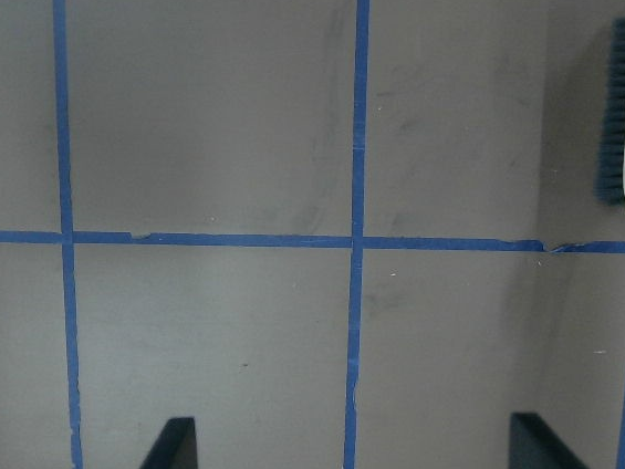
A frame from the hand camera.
In this image, the depth of the surface at 429,179 is roughly 42.0 centimetres.
From the lens, the surface at 93,320 is about 44.6 centimetres away.
The distance from the surface at 404,296 to the surface at 323,363 is 9.1 centimetres.
The camera sees the surface at 196,372 at a depth of 44.9 centimetres.
Along the camera's viewing axis, the surface at 594,80 is 40.3 centimetres out.
From the viewpoint of this photo, the surface at 404,296 is 43.3 centimetres away.
